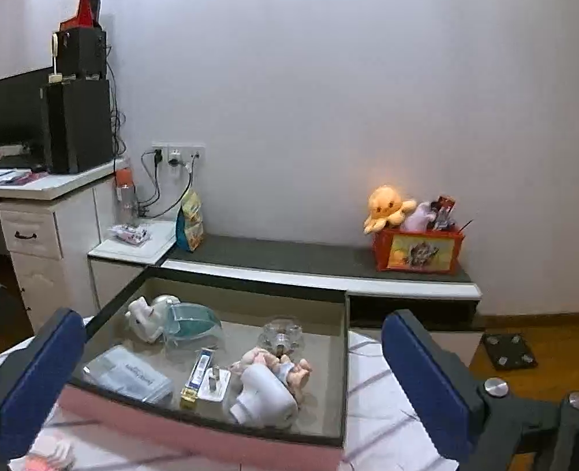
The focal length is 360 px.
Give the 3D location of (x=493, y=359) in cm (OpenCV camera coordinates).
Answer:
(92.3, 55.1, 132.7)

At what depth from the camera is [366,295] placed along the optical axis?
1141 mm

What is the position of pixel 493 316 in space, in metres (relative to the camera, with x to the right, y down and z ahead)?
(1.040, 0.414, 1.548)

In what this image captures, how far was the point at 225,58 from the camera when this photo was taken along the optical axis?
124.8 cm

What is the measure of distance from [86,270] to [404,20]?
155.5 cm

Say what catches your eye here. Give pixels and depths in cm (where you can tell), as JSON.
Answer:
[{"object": "small doll", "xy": [276, 364], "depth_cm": 32.6}, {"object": "teal-lidded clear case", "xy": [193, 318]}, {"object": "pink-sided open box", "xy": [203, 444], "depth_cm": 25.3}, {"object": "pink toy", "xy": [43, 464], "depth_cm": 19.5}]

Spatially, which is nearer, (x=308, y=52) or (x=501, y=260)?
(x=308, y=52)

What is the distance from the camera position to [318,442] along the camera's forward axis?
9.37 inches

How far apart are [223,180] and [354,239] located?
1.950 ft

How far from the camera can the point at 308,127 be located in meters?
1.325

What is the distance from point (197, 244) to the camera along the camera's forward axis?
55.10 inches

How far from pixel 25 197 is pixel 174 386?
3.354ft

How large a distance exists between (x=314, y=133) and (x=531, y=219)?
3.561ft

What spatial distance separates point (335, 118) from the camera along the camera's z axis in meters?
1.305

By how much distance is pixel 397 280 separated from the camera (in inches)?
47.89

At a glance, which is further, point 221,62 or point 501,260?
point 501,260

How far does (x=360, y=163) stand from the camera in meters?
1.358
